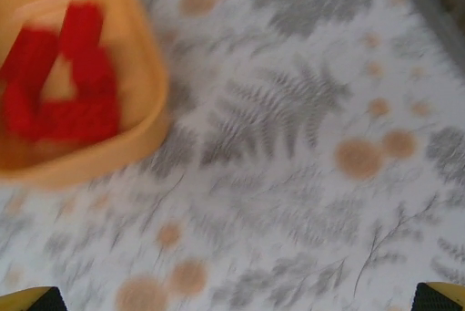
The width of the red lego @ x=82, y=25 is 36 mm.
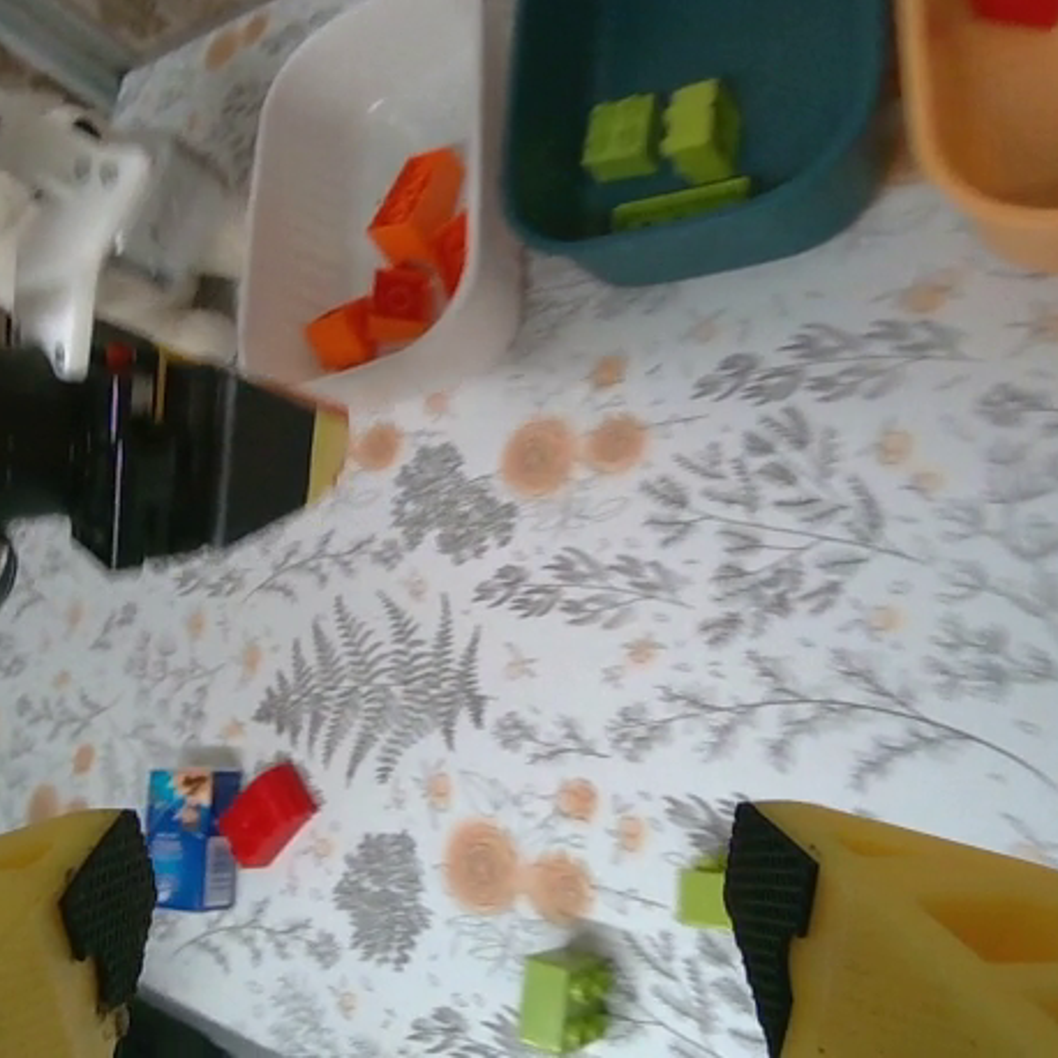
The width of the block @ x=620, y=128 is 34 mm.
